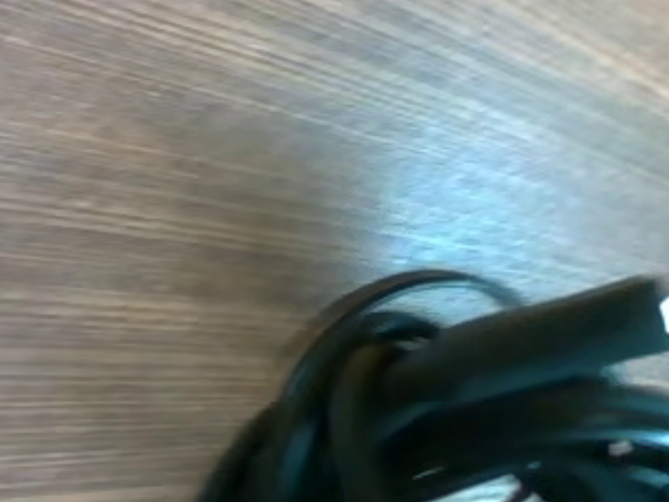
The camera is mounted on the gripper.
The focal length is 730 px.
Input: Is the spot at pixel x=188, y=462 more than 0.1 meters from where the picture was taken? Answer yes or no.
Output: yes
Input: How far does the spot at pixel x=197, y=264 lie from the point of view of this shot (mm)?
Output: around 176 millimeters
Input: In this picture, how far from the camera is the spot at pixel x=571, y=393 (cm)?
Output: around 9.0 centimeters
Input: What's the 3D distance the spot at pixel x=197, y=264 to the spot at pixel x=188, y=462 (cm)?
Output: around 5.1 centimeters
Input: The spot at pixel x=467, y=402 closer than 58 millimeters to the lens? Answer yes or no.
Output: no
